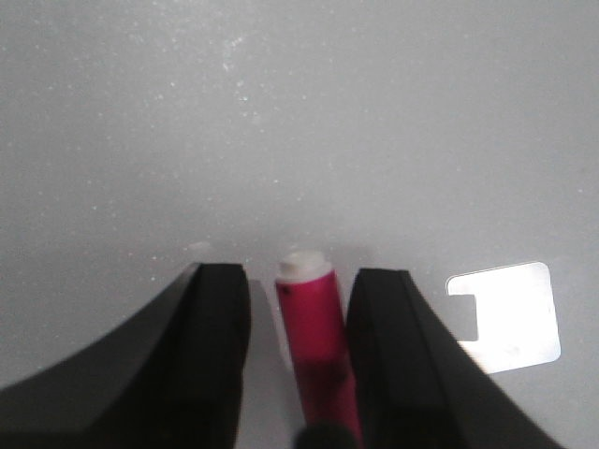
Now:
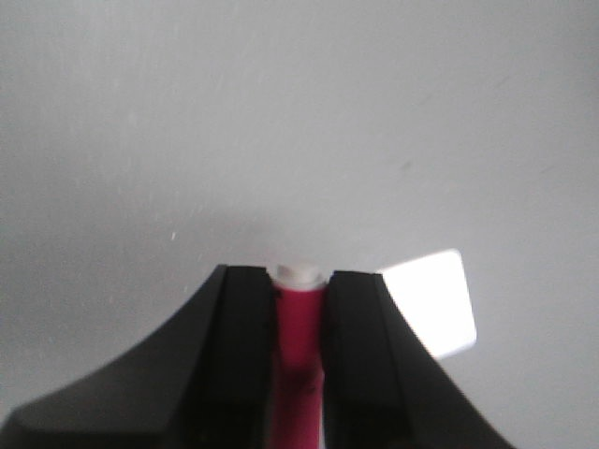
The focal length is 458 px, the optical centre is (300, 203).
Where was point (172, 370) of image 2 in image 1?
on the gripper
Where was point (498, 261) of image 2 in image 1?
out of view
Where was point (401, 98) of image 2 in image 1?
out of view
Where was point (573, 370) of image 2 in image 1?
out of view
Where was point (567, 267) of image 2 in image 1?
out of view
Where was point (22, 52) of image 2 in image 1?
out of view
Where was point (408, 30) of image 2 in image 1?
out of view
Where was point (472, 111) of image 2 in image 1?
out of view
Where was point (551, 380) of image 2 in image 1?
out of view
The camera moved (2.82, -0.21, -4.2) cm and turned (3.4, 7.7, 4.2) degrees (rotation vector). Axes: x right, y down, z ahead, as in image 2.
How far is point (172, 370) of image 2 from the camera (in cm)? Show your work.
Match in image 1: it moves with the camera, so can't triangulate
Estimated depth: about 7.3 cm
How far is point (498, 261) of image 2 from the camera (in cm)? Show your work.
Match in image 1: out of view, so can't triangulate
Estimated depth: about 16.9 cm
